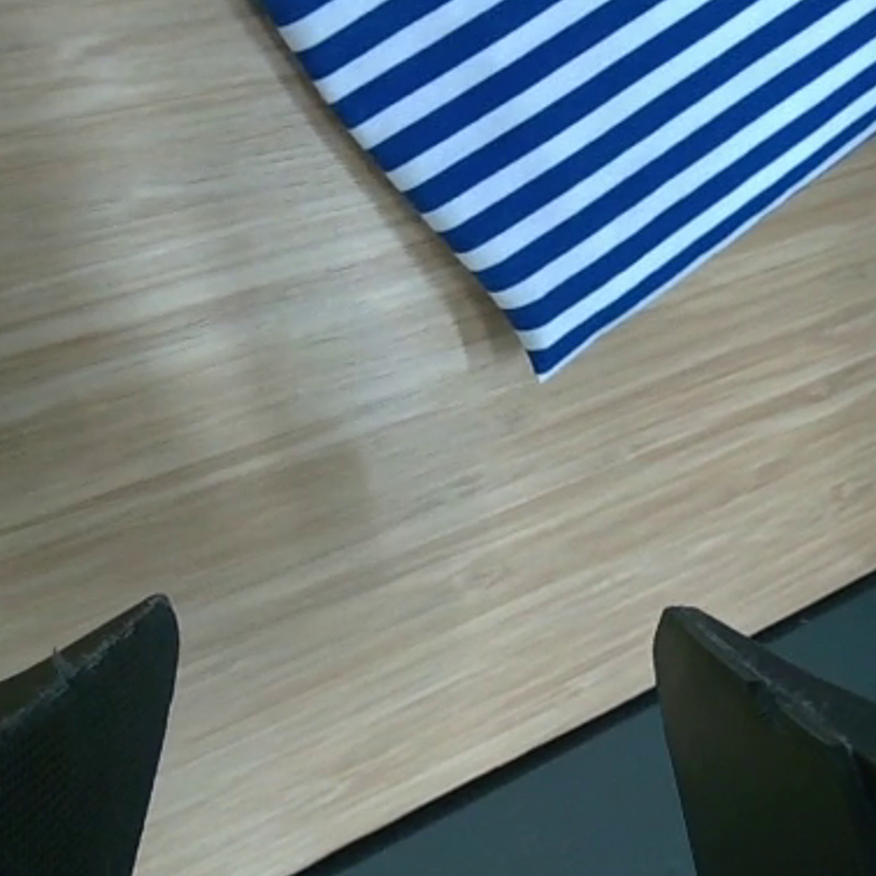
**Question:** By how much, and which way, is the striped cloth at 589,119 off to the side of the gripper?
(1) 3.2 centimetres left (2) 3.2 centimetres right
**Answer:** (2)

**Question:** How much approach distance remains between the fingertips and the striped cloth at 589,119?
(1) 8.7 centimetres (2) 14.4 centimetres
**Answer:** (1)

